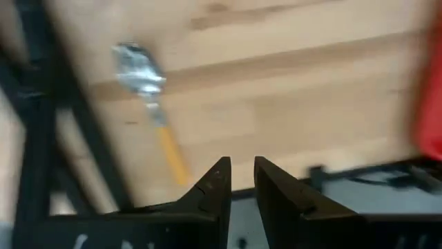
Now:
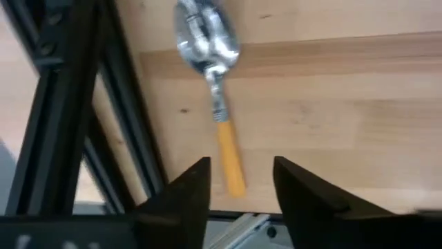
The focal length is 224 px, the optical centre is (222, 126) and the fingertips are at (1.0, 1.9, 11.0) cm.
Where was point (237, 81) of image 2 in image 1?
[166, 96]
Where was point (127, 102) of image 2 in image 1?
[85, 123]
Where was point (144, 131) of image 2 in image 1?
[101, 144]
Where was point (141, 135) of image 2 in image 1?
[100, 148]
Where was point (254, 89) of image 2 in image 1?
[179, 100]
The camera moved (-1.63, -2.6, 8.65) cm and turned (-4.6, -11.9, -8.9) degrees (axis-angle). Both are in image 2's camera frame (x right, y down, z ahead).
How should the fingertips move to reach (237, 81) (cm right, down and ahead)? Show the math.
Same point in image 1: (166, 96)
Lens distortion: small, but the shift is too small to rely on once the turn is undone
Estimated depth ≈ 18.8 cm
Right of the camera = (x - centre x) × depth / focal length = (237 - 222) × 18.8 / 224 = 1.3 cm
Down from the camera = (y - centre y) × depth / focal length = (81 - 126) × 18.8 / 224 = -3.8 cm
Offset = (right, down, depth) - fingertips = (1.3, -3.8, 18.8) - (1.0, 1.9, 11.0) = (0.3, -5.7, 7.8) cm
Between the fingers? no
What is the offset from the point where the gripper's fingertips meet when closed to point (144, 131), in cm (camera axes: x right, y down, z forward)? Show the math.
Same point in image 1: (101, 144)
Lens distortion: small
Without the rotation = (101, 144) rotated by (4.6, 11.9, 8.9) degrees = (156, 111)
Shift in y = 111 - 131 = -20 px
Pixels from centre = 111 - 126 = -15 px
Depth = (focal length × move down - pixels from centre × move ahead) / shift = (224 × (-2.6) - (-15) × 8.65) / (-20) = (-582.4 - (-129.75)) / (-20) = -452.65 / (-20) = 22.6 cm
Right of the camera = (x - centre x) × depth / focal length = (144 - 222) × 22.6 / 224 = -7.9 cm
Down from the camera = (y - centre y) × depth / focal length = (131 - 126) × 22.6 / 224 = 0.5 cm
Offset = (right, down, depth) - fingertips = (-7.9, 0.5, 22.6) - (1.0, 1.9, 11.0) = (-8.9, -1.4, 11.6) cm
Between the fingers? no
